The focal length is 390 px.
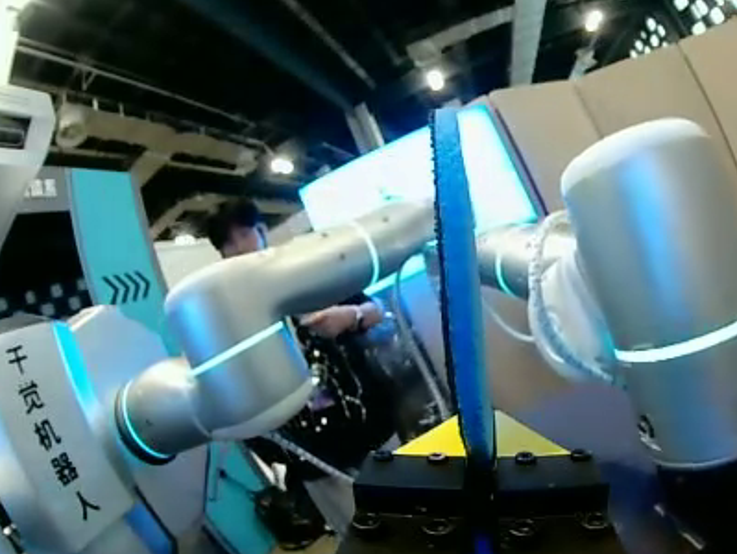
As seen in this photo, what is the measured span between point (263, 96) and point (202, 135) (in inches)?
39.21

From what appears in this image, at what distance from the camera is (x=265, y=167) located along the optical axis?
5811 millimetres

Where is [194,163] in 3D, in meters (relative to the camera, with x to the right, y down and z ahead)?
(-2.581, -1.541, 5.037)

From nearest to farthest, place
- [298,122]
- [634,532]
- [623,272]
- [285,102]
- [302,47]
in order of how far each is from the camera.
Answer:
1. [623,272]
2. [634,532]
3. [302,47]
4. [285,102]
5. [298,122]

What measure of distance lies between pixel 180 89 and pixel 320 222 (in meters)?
3.424

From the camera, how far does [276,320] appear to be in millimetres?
418

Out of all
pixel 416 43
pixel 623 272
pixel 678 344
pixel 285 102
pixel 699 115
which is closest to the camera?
pixel 678 344

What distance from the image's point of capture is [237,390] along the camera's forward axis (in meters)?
0.368

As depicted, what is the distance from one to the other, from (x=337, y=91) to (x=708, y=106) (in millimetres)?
4445

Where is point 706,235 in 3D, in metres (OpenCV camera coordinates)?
(0.149, -0.019, 0.125)

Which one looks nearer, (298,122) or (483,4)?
(483,4)

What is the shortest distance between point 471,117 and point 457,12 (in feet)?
12.195

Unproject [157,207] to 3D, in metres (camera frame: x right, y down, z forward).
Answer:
(-3.207, -0.959, 5.125)

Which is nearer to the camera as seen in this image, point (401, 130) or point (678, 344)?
point (678, 344)

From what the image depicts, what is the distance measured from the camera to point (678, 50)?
153.7 centimetres

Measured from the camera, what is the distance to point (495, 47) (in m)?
4.993

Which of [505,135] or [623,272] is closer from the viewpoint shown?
[623,272]

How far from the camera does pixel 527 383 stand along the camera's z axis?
6.501 ft

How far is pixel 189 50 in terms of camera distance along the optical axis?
342.7 centimetres

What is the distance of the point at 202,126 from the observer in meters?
4.709

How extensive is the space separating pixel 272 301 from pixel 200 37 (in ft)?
14.051

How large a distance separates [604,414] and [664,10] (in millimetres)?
6167

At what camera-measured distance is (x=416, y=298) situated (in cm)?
225.9
